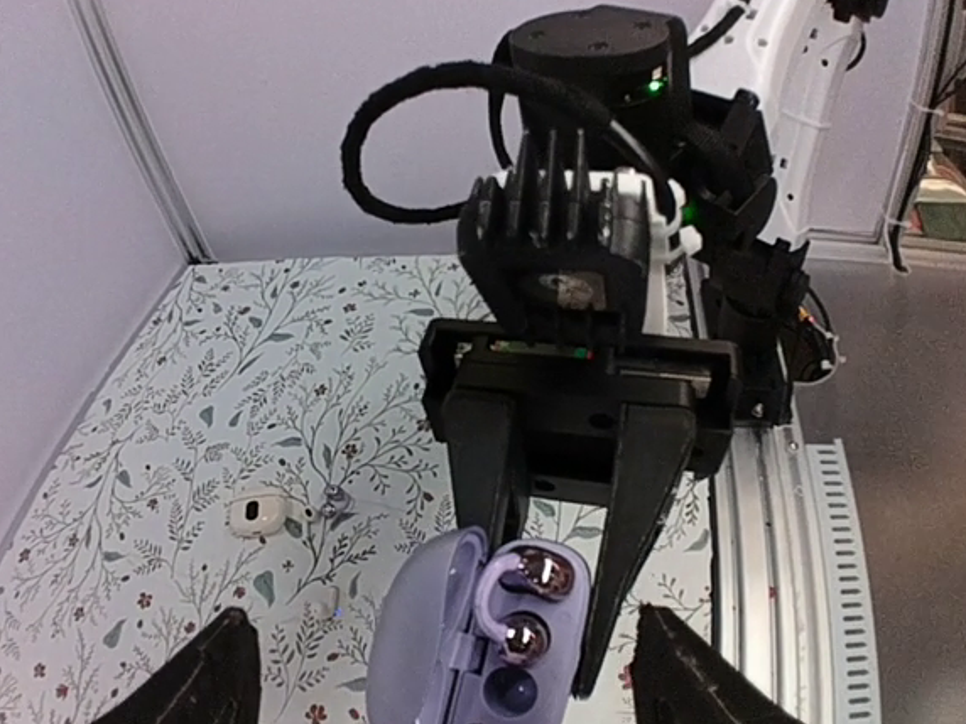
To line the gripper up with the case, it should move 0.1 cm to the left and 3.3 cm down.
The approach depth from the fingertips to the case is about 1.1 cm.
